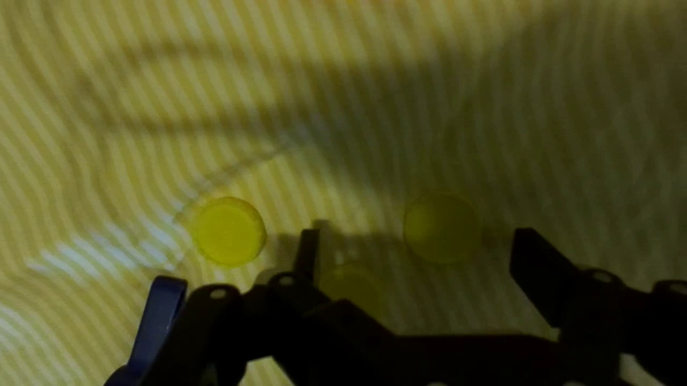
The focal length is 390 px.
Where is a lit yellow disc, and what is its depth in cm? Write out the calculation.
Position in the image: (229, 232)
Edges: (215, 198), (241, 265)
Size in the image = sqrt((241 - 215)^2 + (265 - 198)^2) = 72 px
Physical size ≈ 3.2 cm
Depth = focal length * physical size / size in the image = 390 * 3.2 / 72 = 17.3 cm
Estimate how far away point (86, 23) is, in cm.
15.8
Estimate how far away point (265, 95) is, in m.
0.158
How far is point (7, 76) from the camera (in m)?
0.164
